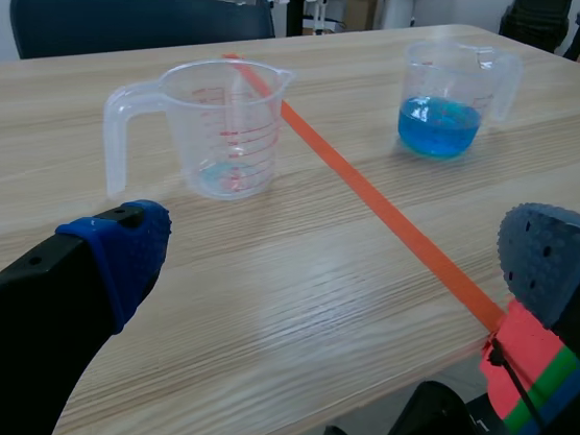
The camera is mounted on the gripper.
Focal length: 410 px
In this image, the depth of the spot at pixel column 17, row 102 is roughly 46.4 centimeters.
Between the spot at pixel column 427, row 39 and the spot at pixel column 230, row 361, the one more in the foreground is the spot at pixel column 230, row 361.
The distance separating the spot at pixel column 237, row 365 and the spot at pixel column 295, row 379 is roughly 3.3 centimeters.
